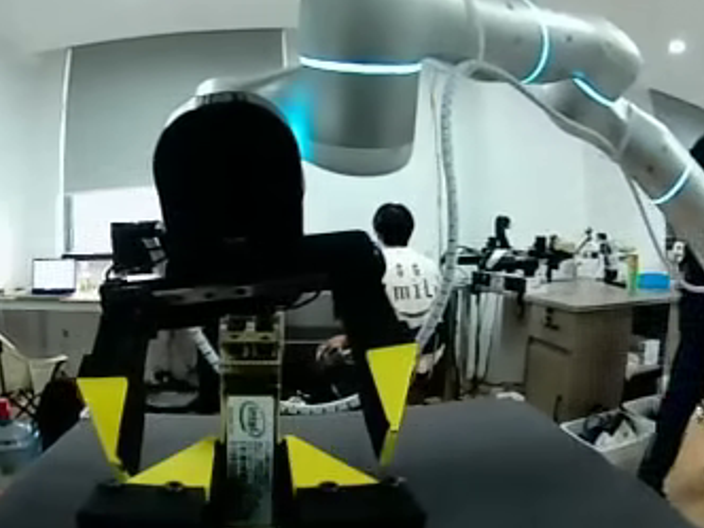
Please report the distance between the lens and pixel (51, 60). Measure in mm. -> 2594 millimetres
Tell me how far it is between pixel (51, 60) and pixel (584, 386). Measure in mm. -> 4020 millimetres
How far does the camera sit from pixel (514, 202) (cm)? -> 322.5 centimetres
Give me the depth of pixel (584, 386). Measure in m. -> 1.788 metres
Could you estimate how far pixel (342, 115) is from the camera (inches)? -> 12.8 inches
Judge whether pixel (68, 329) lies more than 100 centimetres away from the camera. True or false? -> true
